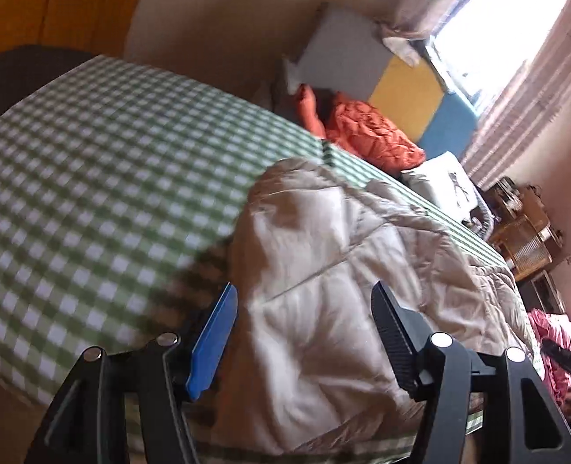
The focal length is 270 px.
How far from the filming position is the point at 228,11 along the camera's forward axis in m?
0.956

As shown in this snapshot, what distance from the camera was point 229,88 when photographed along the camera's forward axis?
126.7 centimetres

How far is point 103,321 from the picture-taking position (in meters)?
0.166

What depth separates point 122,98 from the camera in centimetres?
32.6

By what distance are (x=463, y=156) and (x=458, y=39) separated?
742 mm

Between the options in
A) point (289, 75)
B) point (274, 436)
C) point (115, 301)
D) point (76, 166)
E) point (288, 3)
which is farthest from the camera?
point (288, 3)

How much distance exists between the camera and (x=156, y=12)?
35.86 inches

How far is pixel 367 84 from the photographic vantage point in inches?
39.83

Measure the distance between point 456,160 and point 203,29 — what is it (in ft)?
4.615

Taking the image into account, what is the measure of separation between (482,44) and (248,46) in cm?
139.1

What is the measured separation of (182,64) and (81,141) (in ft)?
3.995

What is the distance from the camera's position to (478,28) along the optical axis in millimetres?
936

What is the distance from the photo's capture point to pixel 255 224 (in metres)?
0.186

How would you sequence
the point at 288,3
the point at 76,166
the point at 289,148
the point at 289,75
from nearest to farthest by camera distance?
the point at 76,166 → the point at 289,148 → the point at 289,75 → the point at 288,3

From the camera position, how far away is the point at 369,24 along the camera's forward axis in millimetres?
858

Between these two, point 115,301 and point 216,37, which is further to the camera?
point 216,37

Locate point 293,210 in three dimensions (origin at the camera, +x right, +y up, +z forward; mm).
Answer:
(6, 15, 196)

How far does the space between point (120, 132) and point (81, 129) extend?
57mm

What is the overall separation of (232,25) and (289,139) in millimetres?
1029

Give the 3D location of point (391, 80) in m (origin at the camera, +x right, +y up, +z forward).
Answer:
(0.463, 0.672, 1.009)

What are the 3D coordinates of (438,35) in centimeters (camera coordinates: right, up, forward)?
(81.0, 105.7, 100.4)

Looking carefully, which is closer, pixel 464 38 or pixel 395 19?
pixel 395 19

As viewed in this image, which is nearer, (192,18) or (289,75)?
(289,75)
